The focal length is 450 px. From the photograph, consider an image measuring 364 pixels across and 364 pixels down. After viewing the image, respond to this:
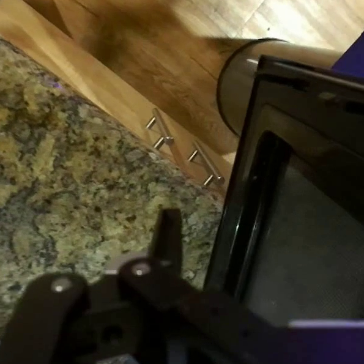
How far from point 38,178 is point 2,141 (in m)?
0.04

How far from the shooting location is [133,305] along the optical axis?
0.11 m

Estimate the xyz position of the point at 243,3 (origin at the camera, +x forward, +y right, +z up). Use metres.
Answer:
(1.155, 0.160, 0.462)

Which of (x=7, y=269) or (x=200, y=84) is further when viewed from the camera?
(x=200, y=84)

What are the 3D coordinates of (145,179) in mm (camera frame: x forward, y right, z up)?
(417, -32, 3)

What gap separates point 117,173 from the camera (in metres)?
0.41

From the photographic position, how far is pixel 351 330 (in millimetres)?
93

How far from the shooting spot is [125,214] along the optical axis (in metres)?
0.43

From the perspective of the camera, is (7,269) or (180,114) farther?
(180,114)

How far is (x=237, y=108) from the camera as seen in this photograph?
1.12 m

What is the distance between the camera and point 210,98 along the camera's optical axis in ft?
4.00

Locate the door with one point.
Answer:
(317,247)

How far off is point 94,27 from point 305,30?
1.824 ft

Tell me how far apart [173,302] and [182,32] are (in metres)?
1.14

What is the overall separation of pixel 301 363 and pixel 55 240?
0.38 m

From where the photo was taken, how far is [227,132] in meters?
1.26

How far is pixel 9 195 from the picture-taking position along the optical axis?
40.5 cm

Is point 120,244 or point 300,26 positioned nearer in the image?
point 120,244
